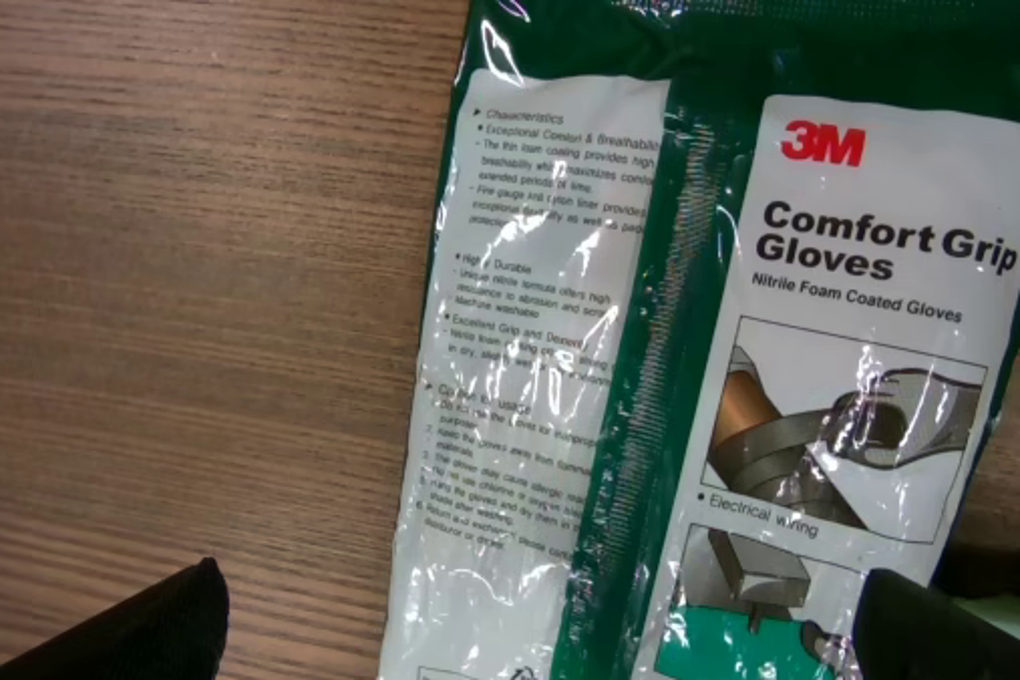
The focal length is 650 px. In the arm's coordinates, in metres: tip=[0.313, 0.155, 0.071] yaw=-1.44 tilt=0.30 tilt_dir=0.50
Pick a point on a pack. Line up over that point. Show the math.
Pack: at (548, 363)
Spot straight below the gripper: (571, 466)
Offset right in the image ≈ -0.006 m
Offset up in the image ≈ 0.024 m
Image right, in the arm's axes = (cos(yaw), sin(yaw)) = (cos(-1.44), sin(-1.44)) = (0.130, -0.991)
Image up, in the arm's axes = (-sin(yaw), cos(yaw)) = (0.991, 0.130)
Move = offset right × image right + offset up × image up = -0.006 × (0.130, -0.991) + 0.024 × (0.991, 0.130) = (0.023, 0.009) m
New position = tip + move = (0.313, 0.155) + (0.023, 0.009) = (0.336, 0.164) m
Length of the move = √(0.023² + 0.009²) = 0.025 m
Lined up to begin with (within 0.02 m)? 0.025 ≥ 0.02, so no
